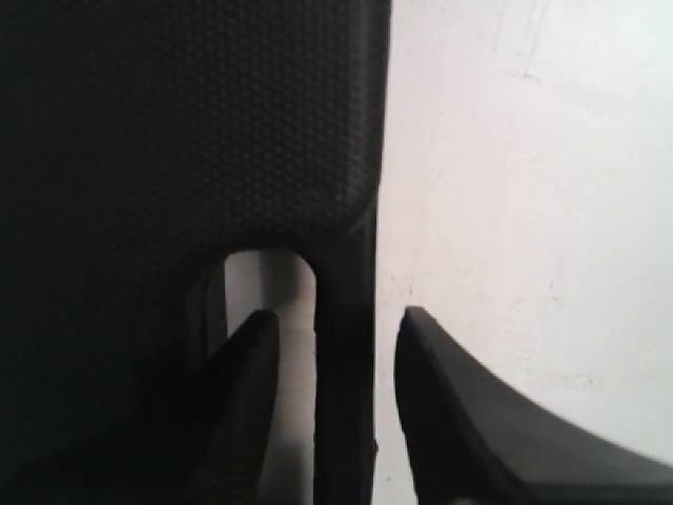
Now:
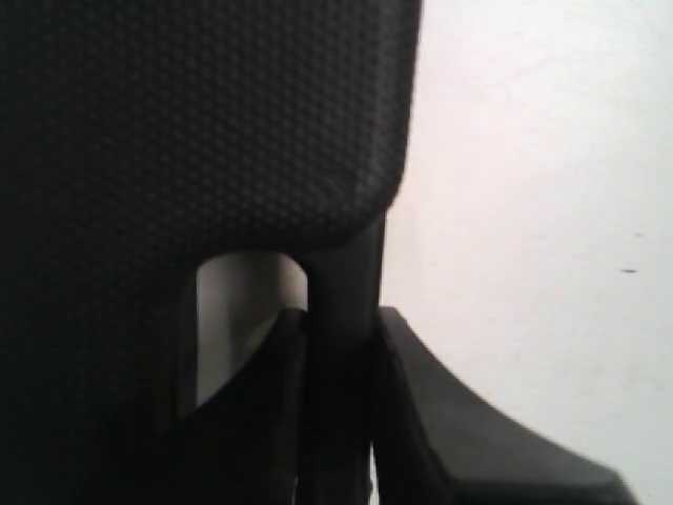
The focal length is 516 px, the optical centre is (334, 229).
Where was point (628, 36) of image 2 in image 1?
out of view
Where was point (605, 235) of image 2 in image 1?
out of view
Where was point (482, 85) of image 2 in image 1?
out of view
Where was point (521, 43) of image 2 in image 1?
out of view
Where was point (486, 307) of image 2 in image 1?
out of view
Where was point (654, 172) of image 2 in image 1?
out of view
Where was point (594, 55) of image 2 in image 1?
out of view
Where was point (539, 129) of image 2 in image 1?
out of view
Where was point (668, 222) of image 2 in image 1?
out of view
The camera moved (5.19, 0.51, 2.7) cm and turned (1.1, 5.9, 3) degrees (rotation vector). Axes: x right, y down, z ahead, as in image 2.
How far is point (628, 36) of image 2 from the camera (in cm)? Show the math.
Same point in image 1: out of view, so can't triangulate
Depth by eye ~ 13.7 cm
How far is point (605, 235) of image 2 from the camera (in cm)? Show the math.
Same point in image 1: out of view, so can't triangulate
Depth by eye ~ 14.9 cm
